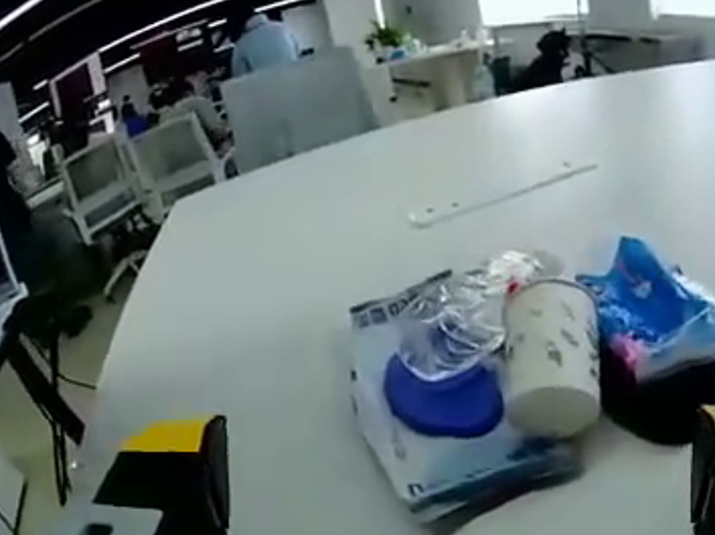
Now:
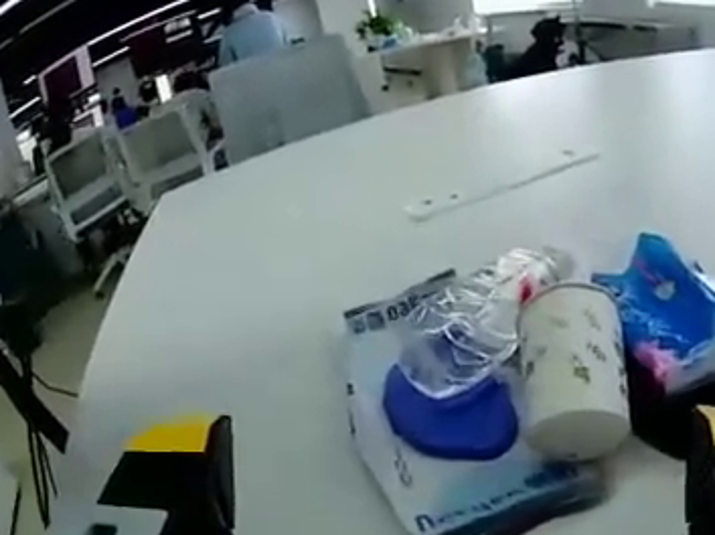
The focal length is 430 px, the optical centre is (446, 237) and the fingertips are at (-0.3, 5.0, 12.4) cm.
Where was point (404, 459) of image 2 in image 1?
[399, 436]
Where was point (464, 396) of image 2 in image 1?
[455, 380]
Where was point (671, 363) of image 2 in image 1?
[640, 352]
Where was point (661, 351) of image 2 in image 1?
[633, 341]
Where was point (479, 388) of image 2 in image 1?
[468, 374]
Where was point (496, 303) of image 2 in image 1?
[487, 299]
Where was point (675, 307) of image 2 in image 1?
[650, 304]
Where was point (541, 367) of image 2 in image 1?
[520, 352]
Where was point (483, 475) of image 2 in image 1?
[469, 450]
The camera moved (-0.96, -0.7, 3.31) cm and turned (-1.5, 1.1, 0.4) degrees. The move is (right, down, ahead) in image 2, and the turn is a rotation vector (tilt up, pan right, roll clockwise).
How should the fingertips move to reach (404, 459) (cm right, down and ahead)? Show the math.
In image 1: (399, 436)
Lens distortion: too large to triangulate
Depth ≈ 22.8 cm
Right of the camera ≈ -2.5 cm
Down from the camera ≈ 13.0 cm
From the fingertips = (right, down, depth) - fingertips = (-2.5, 13.0, 22.8) - (-0.3, 5.0, 12.4) = (-2.2, 8.0, 10.4) cm
Would closing now pinch that exact spot? no
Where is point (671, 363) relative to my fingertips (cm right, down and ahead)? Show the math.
In image 1: (640, 352)
Lens distortion: too large to triangulate
Depth ≈ 21.1 cm
Right of the camera ≈ 12.7 cm
Down from the camera ≈ 7.1 cm
From the fingertips = (right, down, depth) - fingertips = (12.7, 7.1, 21.1) - (-0.3, 5.0, 12.4) = (13.0, 2.1, 8.7) cm
Would closing now pinch that exact spot? no
